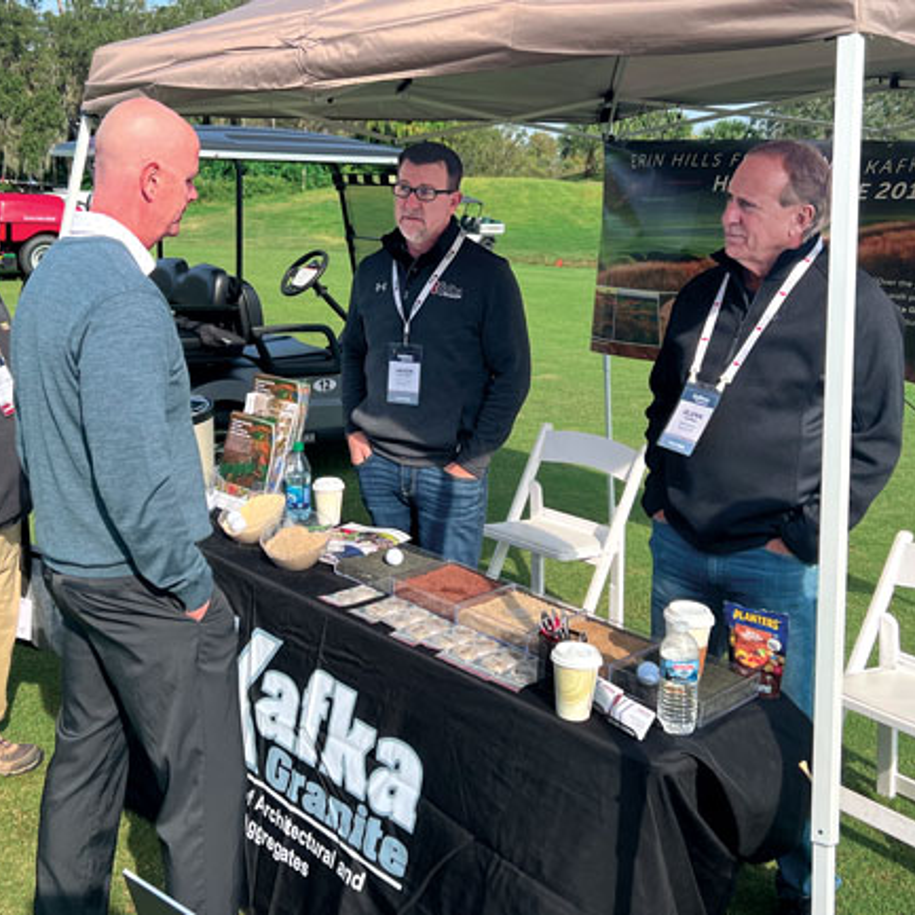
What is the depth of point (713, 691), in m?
2.08
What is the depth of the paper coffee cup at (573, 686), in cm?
198.4
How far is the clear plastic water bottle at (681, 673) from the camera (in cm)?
196.4
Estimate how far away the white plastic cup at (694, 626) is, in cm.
205.7
